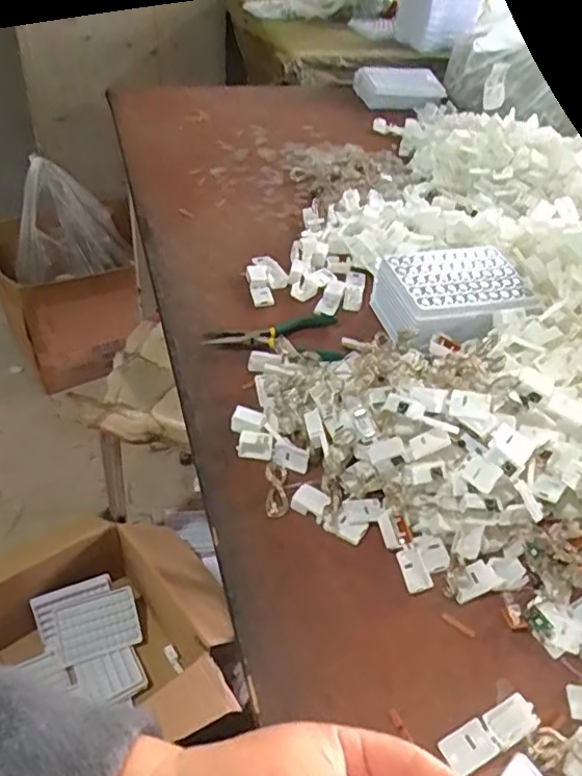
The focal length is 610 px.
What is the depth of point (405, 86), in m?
1.016
